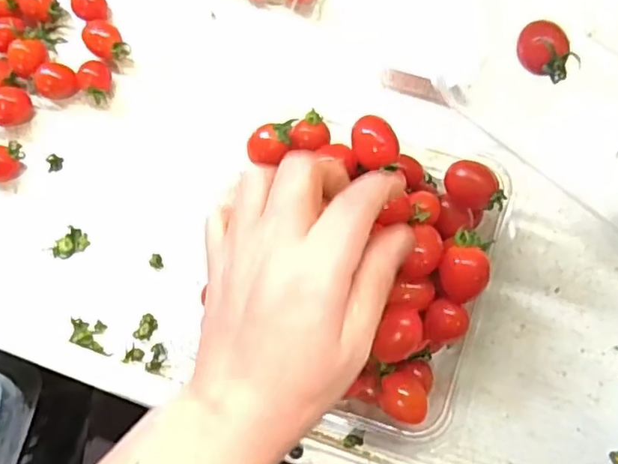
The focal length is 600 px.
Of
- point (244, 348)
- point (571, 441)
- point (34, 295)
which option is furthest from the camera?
point (34, 295)

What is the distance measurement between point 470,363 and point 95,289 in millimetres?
256

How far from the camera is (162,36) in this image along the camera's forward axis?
17.20 inches

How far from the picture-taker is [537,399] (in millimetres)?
374

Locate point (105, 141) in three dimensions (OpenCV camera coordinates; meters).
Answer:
(-0.149, -0.066, 0.429)

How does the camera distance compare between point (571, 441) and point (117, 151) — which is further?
point (117, 151)

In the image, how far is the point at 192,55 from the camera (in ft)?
1.425

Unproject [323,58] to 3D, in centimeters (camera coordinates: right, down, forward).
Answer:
(1.0, -12.5, 42.8)

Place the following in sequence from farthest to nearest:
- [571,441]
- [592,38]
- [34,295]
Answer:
1. [34,295]
2. [571,441]
3. [592,38]

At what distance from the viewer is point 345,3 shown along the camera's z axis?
0.425m

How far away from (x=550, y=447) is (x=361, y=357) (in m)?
0.178

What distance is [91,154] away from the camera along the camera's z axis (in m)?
0.427

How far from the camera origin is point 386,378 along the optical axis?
1.128ft

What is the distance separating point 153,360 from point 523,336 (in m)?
0.242

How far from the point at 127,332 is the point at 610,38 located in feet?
1.079

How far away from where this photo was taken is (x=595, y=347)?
37.5cm

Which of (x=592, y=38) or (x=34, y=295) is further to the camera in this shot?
(x=34, y=295)

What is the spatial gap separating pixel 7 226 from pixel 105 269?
81 mm

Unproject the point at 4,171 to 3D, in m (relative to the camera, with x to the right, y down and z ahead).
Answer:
(-0.217, -0.043, 0.418)

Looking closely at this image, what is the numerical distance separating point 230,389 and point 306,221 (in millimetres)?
80

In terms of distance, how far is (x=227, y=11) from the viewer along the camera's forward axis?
0.436m

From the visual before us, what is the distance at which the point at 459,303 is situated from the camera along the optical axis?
326mm

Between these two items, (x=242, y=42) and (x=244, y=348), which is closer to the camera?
(x=244, y=348)
